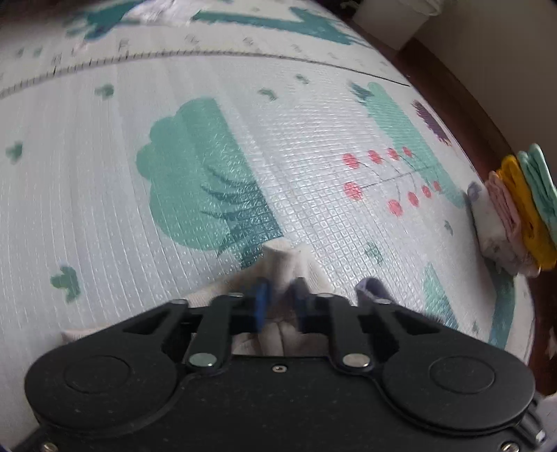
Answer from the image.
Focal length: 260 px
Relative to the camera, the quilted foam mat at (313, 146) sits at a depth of 11.4 inches.
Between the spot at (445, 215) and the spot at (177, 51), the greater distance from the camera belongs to the spot at (445, 215).
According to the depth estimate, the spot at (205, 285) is 6.9 inches from the camera.
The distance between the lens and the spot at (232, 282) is 6.8 inches.
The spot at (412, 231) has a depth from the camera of 11.8 inches.
